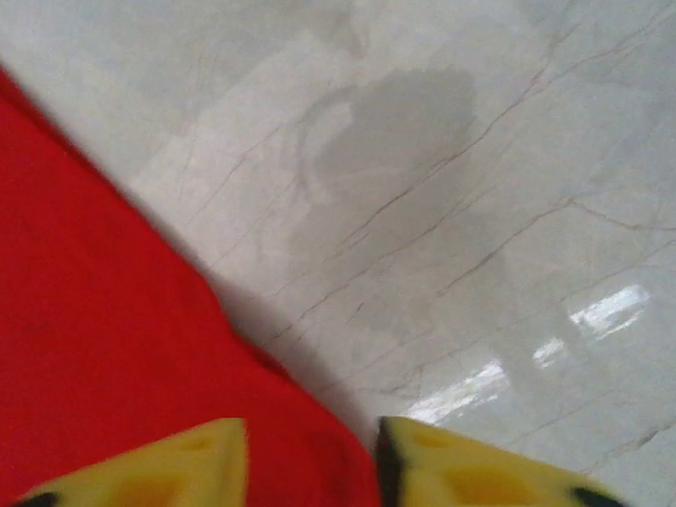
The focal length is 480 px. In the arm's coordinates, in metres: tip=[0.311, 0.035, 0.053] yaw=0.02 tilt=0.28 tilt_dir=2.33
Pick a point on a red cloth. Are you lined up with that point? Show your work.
Red cloth: pixel (80, 344)
Spot straight below the gripper: (339, 350)
Offset right in the picture ≈ -0.082 m
Offset up in the picture ≈ -0.003 m
Picture right, in the arm's axes = (cos(yaw), sin(yaw)) = (cos(0.02), sin(0.02)) = (1.000, 0.020)
Picture up, in the arm's axes = (-sin(yaw), cos(yaw)) = (-0.020, 1.000)
Move = offset right * picture right + offset up * picture up = -0.082 * (1.000, 0.020) + (-0.003) * (-0.020, 1.000) = (-0.082, -0.005) m
Goal = tip + move = (0.311, 0.035) + (-0.082, -0.005) = (0.229, 0.030) m
Distance to move = sqrt((-0.082)^2 + (-0.005)^2) = 0.082 m
Lined up (within 0.02 m)? 0.082 >= 0.02, so no
